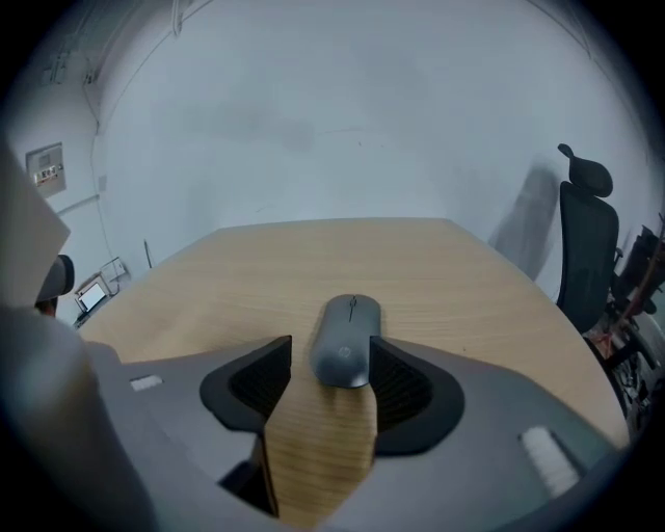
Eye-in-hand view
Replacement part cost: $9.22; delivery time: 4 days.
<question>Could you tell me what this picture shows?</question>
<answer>A gripper with two black fingers reaches toward a grey computer mouse on a light wooden table, with a pale wall behind and a dark office chair to the right.</answer>
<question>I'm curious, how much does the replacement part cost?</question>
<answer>The replacement part costs $9.22.</answer>
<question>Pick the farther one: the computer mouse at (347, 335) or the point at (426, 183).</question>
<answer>point at (426, 183)</answer>
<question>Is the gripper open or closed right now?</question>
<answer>The gripper is open, with a gap between its two jaws.</answer>
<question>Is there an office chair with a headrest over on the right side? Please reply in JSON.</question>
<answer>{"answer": "yes"}</answer>
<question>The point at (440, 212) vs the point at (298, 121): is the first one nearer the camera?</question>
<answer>no</answer>
